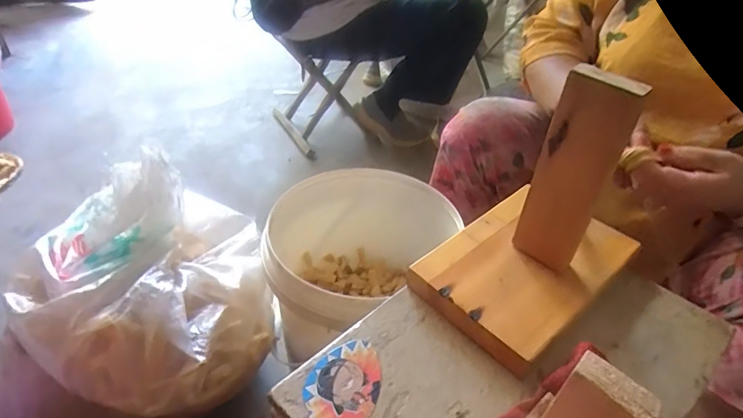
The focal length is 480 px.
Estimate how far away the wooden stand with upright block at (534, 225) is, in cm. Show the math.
Edge pixels: (648, 86), (452, 324)
Real span ≈ 27.0 cm
Apparent span = sqrt((648 - 452)^2 + (324 - 86)^2) = 308 px
Distance = focal length * real span / apparent span = 480 * 27.0 / 308 = 42.1 cm
